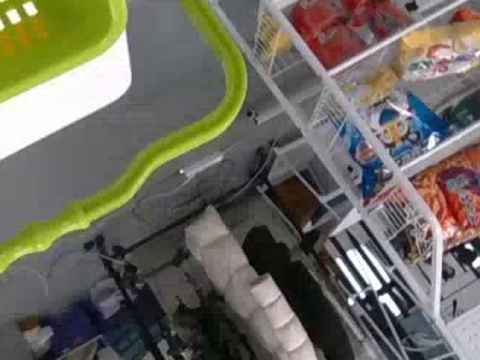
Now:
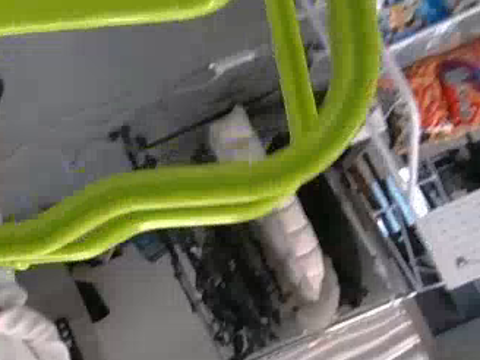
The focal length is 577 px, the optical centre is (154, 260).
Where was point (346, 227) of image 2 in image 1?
[332, 315]
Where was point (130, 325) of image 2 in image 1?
out of view
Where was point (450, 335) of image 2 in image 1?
out of view
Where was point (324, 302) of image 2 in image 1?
out of view
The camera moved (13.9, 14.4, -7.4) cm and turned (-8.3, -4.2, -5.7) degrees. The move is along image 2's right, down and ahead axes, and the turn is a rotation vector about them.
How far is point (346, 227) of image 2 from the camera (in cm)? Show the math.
In image 1: (332, 315)
Lens distortion: small
With the camera's turn undone = (332, 315) rotated by (8.3, 4.2, 5.7) degrees = (376, 252)
Shift in x = 376 - 346 = 30 px
Pixels from centre = 376 - 154 = 222 px
Depth = (focal length × move right - pixels from centre × move ahead) / shift = (577 × 13.9 - 222 × (-7.4)) / 30 = (8020.3 - (-1642.8)) / 30 = 9663.1 / 30 = 322.1 cm
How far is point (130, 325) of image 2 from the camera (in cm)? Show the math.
In image 1: out of view, so can't triangulate
Depth ≈ 519.0 cm
